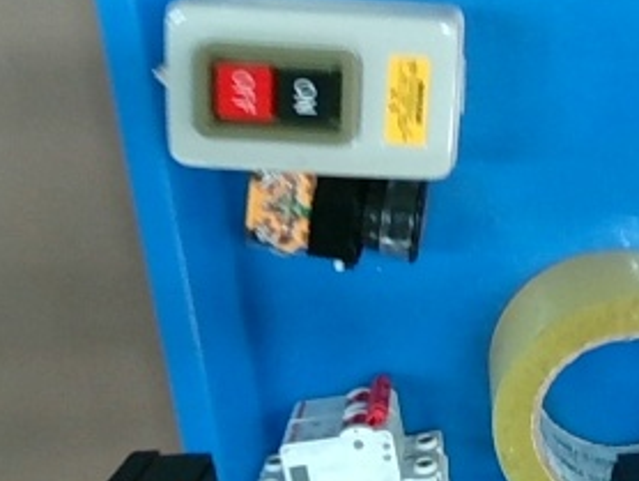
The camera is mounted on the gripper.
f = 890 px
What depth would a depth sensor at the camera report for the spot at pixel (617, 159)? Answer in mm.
346
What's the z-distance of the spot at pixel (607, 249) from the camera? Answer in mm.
359
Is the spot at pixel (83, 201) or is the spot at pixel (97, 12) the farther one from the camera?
spot at pixel (83, 201)
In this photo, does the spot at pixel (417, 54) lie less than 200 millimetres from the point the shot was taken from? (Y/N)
N.
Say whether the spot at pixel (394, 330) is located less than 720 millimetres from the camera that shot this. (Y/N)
Y.
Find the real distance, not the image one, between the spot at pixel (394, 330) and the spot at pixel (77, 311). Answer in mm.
133
